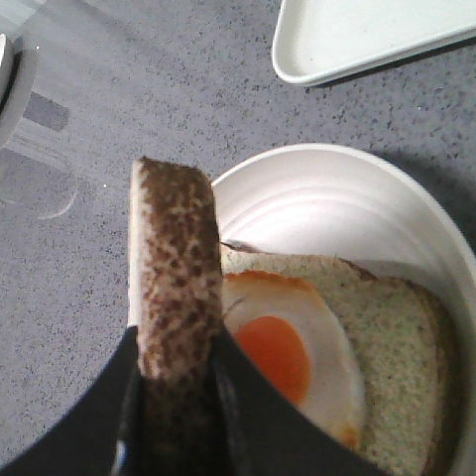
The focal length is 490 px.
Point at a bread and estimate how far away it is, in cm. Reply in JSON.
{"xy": [402, 332], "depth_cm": 15.3}
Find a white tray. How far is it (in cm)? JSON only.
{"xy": [328, 40], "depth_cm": 25.3}
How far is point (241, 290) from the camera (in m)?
0.203
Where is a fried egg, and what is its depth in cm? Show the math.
Position in the image: (280, 321)
Edges: (243, 272), (361, 429)
Span in pixels = √((361 − 243)² + (429 − 272)²) = 196 px
Physical span ≈ 7.4 cm
Depth = focal length × physical span ÷ span in pixels = 490 × 7.4 ÷ 196 = 18.5 cm
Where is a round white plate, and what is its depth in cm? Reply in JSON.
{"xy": [319, 198], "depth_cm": 21.4}
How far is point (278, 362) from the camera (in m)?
0.176
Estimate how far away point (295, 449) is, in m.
0.066
